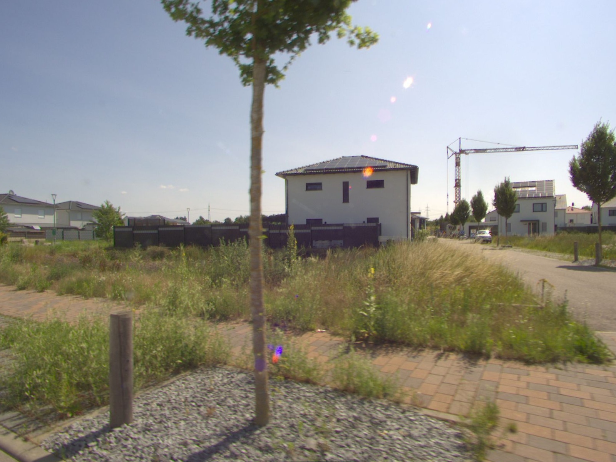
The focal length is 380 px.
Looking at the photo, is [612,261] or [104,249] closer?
[612,261]

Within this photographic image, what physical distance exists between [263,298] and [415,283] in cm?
296

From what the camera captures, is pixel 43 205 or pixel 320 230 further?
pixel 43 205

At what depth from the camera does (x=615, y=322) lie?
216 inches

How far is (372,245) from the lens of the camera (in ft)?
84.5

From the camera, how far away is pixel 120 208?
42576 millimetres

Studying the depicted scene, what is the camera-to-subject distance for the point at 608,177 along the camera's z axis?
15718mm

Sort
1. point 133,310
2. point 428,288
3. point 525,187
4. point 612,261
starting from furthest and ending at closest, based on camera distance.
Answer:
point 525,187, point 612,261, point 133,310, point 428,288

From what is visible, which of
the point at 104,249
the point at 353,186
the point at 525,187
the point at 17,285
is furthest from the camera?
the point at 525,187

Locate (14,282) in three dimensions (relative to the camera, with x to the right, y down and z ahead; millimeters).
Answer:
(-8526, 1422, 11234)

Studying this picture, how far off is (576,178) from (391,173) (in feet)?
50.3

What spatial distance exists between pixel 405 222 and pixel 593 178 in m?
15.3

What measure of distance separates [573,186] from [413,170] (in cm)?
1412

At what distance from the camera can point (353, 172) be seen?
1239 inches

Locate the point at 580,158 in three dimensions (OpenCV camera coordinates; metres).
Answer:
(12.29, -3.16, 16.73)

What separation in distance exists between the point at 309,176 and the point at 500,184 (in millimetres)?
16905

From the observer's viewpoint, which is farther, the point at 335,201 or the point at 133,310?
the point at 335,201

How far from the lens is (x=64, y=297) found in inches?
341

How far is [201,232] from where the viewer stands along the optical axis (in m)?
31.7

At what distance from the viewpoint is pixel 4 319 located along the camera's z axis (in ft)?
22.2

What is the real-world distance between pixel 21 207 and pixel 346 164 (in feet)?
179

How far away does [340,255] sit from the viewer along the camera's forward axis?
23042 mm

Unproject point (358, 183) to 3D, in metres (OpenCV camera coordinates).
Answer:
(4.24, -3.84, 31.65)
